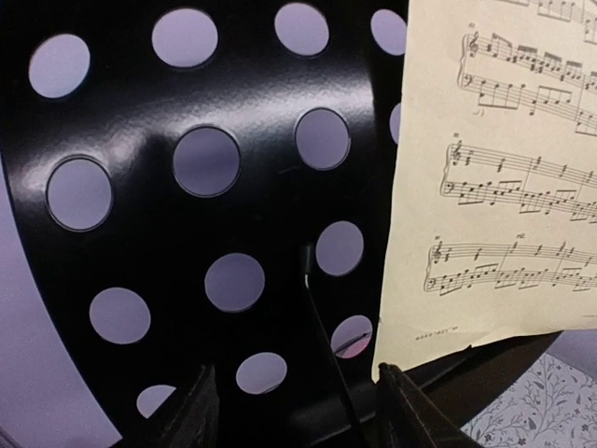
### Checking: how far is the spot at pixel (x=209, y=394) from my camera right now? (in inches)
approximately 3.3 inches

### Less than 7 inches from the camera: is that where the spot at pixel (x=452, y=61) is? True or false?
true

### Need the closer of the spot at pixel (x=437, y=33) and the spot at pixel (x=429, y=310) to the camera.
the spot at pixel (x=437, y=33)

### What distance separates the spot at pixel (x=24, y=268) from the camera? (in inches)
approximately 3.1 inches

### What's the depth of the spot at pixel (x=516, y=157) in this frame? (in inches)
approximately 5.1 inches

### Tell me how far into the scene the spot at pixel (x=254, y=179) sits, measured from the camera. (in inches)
approximately 4.2 inches

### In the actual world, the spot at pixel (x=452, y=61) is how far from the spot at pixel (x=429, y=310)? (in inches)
approximately 4.7 inches

